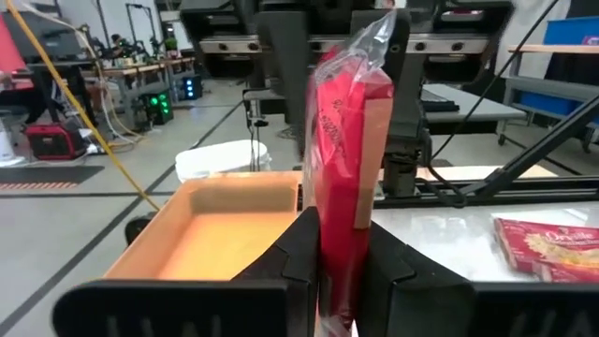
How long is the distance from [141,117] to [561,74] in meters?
5.142

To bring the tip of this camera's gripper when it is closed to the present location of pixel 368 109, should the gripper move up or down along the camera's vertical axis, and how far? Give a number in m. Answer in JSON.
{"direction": "up", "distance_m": 0.032}

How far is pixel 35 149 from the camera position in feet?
10.691

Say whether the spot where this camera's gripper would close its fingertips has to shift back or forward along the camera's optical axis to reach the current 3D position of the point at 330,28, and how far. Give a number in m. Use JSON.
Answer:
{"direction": "forward", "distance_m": 0.077}

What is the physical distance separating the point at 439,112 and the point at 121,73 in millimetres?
4601

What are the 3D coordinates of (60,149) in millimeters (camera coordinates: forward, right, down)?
(3251, -2622, -241)

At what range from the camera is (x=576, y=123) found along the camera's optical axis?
466mm

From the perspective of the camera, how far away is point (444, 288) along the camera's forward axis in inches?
1.66

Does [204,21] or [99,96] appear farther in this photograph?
[99,96]

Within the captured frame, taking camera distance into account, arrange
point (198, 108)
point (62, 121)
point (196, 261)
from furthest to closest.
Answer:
1. point (198, 108)
2. point (62, 121)
3. point (196, 261)

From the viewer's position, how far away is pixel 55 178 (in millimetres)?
2881

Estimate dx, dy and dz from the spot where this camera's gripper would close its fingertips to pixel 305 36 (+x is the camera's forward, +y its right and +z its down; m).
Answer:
(0.058, -0.008, -0.094)

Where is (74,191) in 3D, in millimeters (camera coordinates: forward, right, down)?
(2614, -1984, 174)

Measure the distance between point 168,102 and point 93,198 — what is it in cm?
273.3

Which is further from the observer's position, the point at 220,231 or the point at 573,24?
the point at 573,24

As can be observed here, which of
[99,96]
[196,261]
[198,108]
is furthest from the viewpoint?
[198,108]

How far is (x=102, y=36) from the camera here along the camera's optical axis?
443.5 centimetres

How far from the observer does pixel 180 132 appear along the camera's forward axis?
13.640 ft

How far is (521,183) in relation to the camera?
55.2 cm

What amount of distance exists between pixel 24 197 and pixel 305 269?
11.260 feet

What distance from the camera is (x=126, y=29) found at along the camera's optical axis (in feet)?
15.152

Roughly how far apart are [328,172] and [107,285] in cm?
5.2

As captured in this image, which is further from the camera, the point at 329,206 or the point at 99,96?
the point at 99,96

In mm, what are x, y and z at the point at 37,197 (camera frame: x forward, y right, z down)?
(2523, -2224, 223)

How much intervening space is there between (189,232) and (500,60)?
14.156 ft

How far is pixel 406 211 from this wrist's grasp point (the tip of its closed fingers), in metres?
0.435

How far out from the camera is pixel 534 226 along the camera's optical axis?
42.8 centimetres
